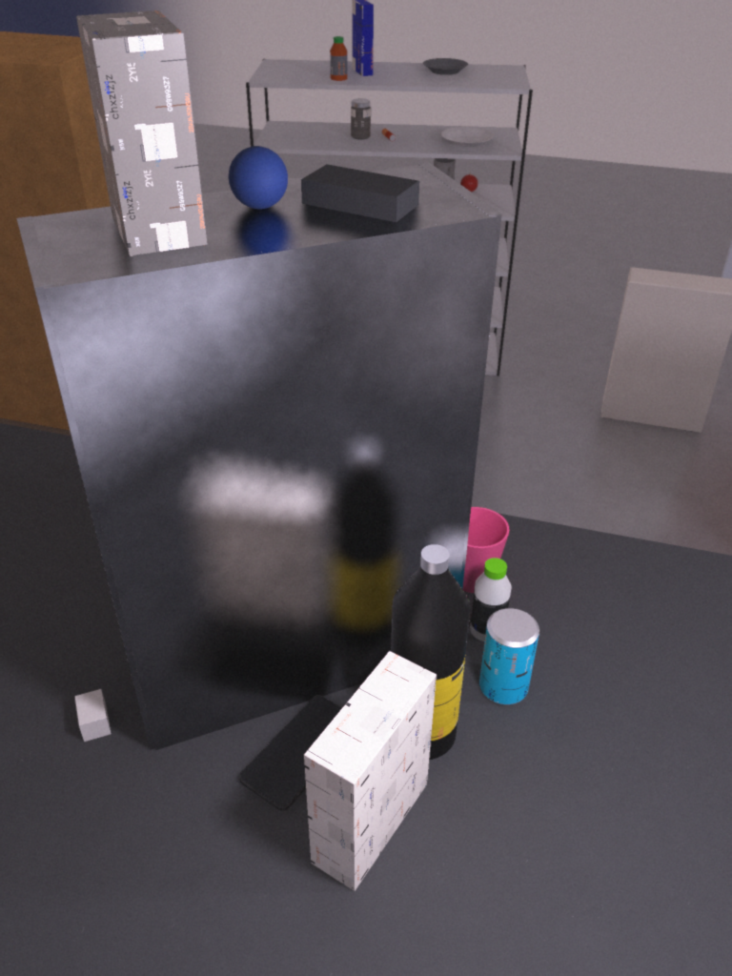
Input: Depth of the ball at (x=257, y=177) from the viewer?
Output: 80.6 centimetres.
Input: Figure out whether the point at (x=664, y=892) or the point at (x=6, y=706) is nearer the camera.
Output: The point at (x=664, y=892).
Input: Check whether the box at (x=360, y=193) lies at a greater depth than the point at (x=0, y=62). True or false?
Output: False.
